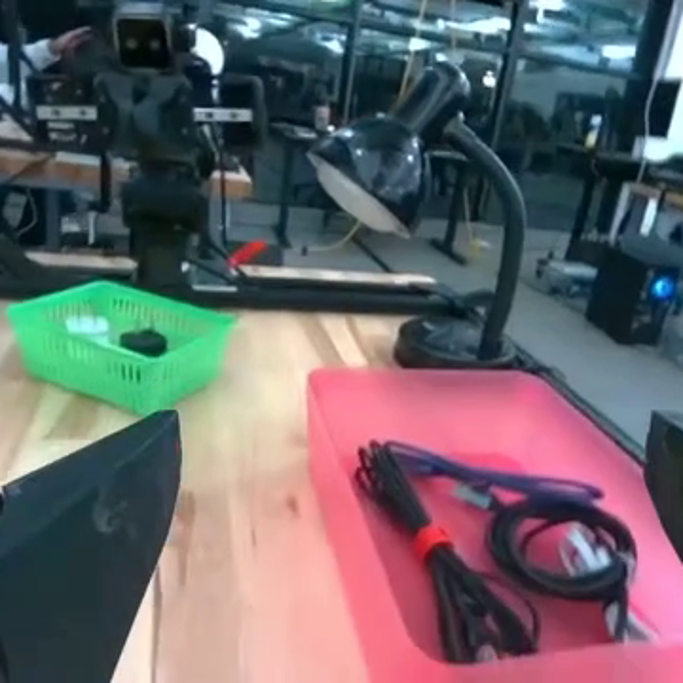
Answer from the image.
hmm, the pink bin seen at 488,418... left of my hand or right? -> Easy: right.
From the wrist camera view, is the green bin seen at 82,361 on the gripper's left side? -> Yes
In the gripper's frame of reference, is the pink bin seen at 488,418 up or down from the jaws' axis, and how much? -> The TCP, moving up or down in gripper coordinates to center on the pink bin seen at 488,418, needs to go 17.4 cm down.
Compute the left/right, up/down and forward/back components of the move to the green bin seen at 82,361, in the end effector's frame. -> The gripper should go 23.7 cm left, 13.0 cm down and 35.3 cm forward.
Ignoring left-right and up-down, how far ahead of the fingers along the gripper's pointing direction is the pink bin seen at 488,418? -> Around 34.3 cm to go.
